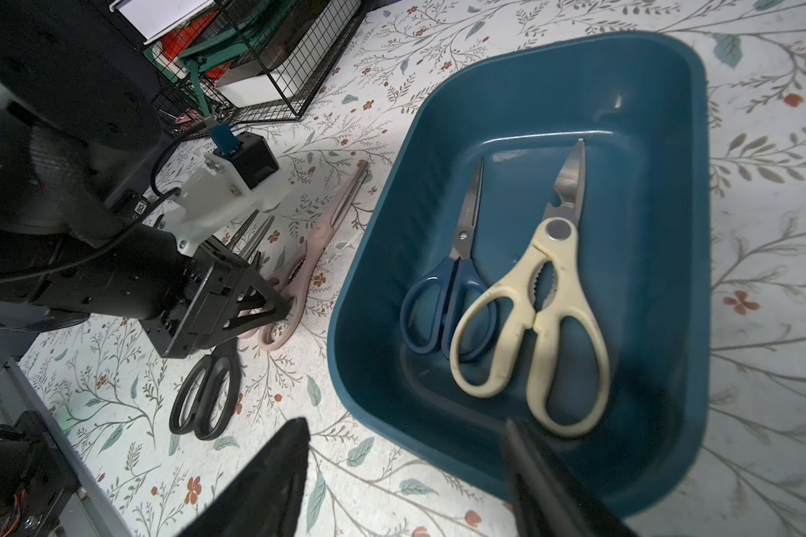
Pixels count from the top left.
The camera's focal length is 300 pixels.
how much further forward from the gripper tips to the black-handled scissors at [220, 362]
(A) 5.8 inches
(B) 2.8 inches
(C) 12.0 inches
A
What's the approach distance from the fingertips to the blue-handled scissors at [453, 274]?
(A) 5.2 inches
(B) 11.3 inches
A
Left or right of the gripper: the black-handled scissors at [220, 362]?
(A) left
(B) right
A
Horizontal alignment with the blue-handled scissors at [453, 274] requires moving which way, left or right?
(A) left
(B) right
B
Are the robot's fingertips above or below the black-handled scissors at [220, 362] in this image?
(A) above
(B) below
B
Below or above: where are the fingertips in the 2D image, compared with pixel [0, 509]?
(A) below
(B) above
B
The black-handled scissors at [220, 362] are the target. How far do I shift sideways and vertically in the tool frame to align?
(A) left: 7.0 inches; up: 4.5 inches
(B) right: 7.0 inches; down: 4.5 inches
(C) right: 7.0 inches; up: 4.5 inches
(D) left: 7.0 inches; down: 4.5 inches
D
